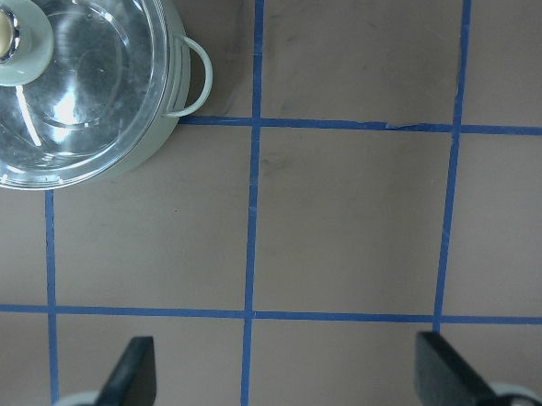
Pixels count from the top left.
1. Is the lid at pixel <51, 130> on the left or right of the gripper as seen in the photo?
To reach the lid at pixel <51, 130>, the hand has to go left.
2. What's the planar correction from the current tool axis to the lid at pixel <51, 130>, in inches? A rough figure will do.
In the end effector's frame, pointing the fingers straight at the lid at pixel <51, 130> calls for a shift of 8 in left and 3 in up.
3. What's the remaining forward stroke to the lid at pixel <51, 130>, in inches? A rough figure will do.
The lid at pixel <51, 130> lies ahead of the gripper tips, along the gripper axis, by 10 in.
